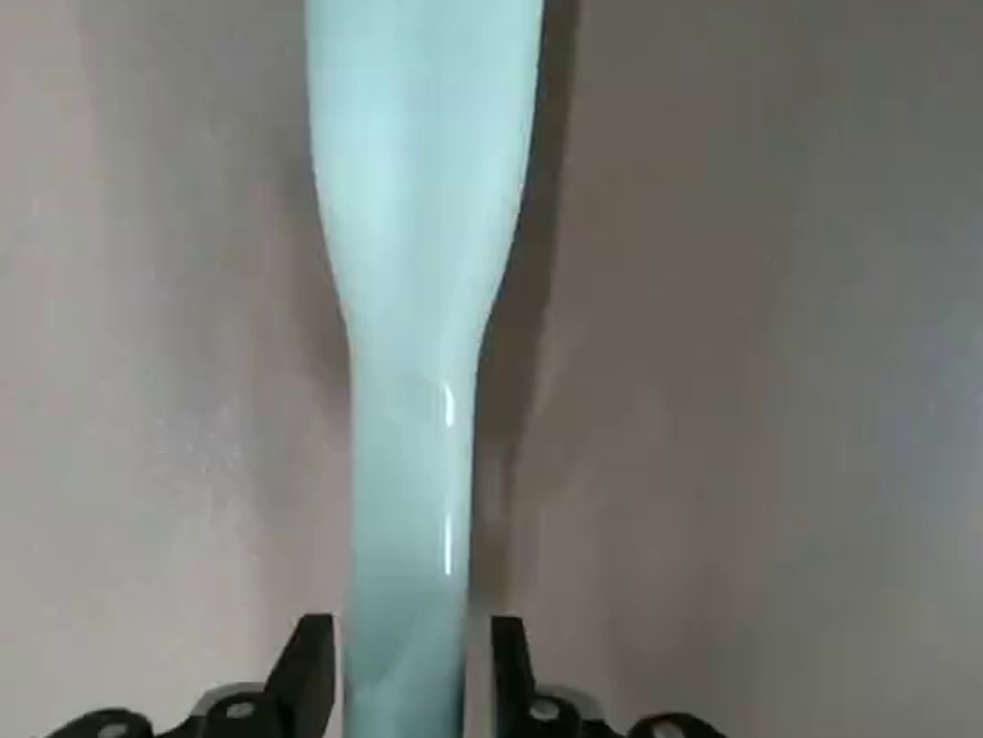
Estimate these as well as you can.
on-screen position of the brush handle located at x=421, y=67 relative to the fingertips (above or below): Above.
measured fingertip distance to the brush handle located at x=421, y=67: 117 mm.
